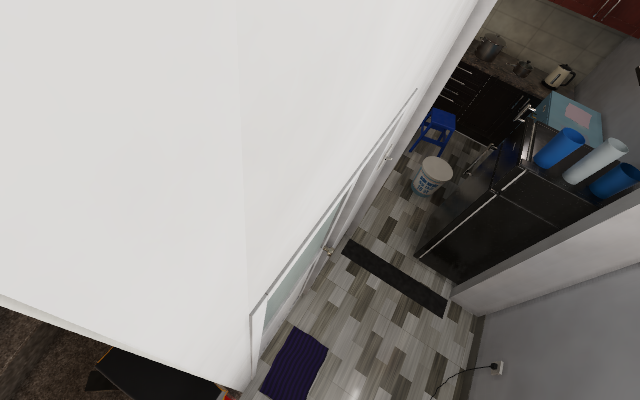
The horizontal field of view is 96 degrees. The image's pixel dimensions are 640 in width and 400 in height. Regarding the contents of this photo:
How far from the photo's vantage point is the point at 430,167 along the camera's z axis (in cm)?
284.5

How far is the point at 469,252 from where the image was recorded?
2.195 meters

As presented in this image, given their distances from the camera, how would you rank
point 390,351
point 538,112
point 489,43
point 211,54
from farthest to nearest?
point 489,43
point 538,112
point 390,351
point 211,54

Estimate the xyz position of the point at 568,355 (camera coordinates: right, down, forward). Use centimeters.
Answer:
(128.1, 80.1, 149.2)

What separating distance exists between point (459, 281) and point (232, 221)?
2.728 m

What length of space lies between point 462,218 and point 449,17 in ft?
5.590

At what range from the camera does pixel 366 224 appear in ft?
9.002

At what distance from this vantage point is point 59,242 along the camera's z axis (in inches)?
2.83

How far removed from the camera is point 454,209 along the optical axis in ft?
7.239

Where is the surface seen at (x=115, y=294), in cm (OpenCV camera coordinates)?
(-7.3, 3.4, 10.4)

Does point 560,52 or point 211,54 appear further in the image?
point 560,52

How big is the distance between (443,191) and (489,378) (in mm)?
1809

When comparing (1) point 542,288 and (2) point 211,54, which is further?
(1) point 542,288

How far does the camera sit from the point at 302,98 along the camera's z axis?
6.07 inches

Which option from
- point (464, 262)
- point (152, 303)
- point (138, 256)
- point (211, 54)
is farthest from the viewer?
point (464, 262)

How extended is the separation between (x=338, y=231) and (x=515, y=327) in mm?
1541

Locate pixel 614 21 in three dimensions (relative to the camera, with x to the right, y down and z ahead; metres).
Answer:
(2.645, -1.603, 2.599)

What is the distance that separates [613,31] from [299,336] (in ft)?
13.531

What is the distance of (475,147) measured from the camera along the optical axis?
372.3 centimetres

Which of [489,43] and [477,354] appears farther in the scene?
[489,43]

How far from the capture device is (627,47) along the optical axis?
272.7 centimetres

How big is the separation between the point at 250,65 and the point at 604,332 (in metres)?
2.013

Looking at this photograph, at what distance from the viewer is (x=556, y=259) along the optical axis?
1.666m
